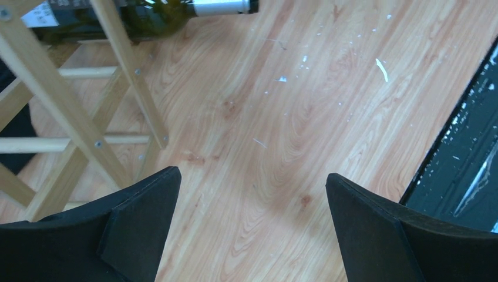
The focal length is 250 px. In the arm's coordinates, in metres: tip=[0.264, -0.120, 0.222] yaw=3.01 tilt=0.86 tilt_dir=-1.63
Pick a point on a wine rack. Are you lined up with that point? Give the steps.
Wine rack: at (33, 61)
Spot straight below the gripper: (266, 153)
Offset right in the image ≈ -0.136 m
Offset up in the image ≈ 0.066 m
Image right, in the arm's axes = (cos(yaw), sin(yaw)) = (cos(3.01), sin(3.01)) = (-0.991, 0.131)
Image up, in the arm's axes = (-sin(yaw), cos(yaw)) = (-0.131, -0.991)
Move = offset right × image right + offset up × image up = -0.136 × (-0.991, 0.131) + 0.066 × (-0.131, -0.991) = (0.126, -0.083) m
Goal = tip + move = (0.264, -0.120) + (0.126, -0.083) = (0.390, -0.203) m
Length of the move = √(0.126² + (-0.083)²) = 0.151 m
Lined up (within 0.02 m)? 0.151 ≥ 0.02, so no
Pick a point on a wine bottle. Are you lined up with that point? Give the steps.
Wine bottle: at (61, 20)
Spot straight below the gripper: (266, 153)
Offset right in the image ≈ -0.213 m
Offset up in the image ≈ 0.140 m
Image right, in the arm's axes = (cos(yaw), sin(yaw)) = (cos(3.01), sin(3.01)) = (-0.991, 0.131)
Image up, in the arm's axes = (-sin(yaw), cos(yaw)) = (-0.131, -0.991)
Move = offset right × image right + offset up × image up = -0.213 × (-0.991, 0.131) + 0.140 × (-0.131, -0.991) = (0.193, -0.167) m
Goal = tip + move = (0.264, -0.120) + (0.193, -0.167) = (0.457, -0.287) m
Length of the move = √(0.193² + (-0.167)²) = 0.255 m
Lined up (within 0.02 m)? 0.255 ≥ 0.02, so no
